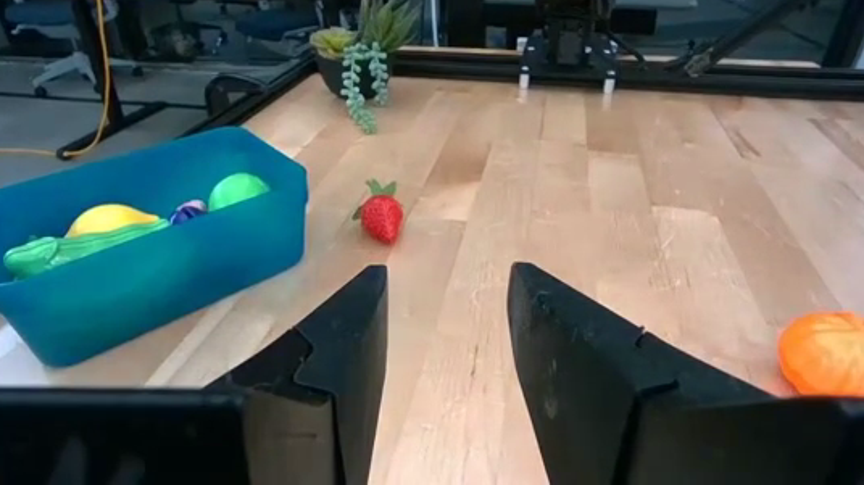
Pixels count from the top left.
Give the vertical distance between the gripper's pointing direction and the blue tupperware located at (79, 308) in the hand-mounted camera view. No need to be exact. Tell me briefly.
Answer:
94 mm down.
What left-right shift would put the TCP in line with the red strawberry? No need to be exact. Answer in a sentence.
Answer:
It's 21 mm to the left.
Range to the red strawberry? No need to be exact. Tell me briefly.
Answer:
Close to 379 mm.
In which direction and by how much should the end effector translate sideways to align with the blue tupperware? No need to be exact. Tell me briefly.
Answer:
Something like 180 mm to the left.
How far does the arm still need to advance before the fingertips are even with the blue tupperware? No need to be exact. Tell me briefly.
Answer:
The blue tupperware: 144 mm.
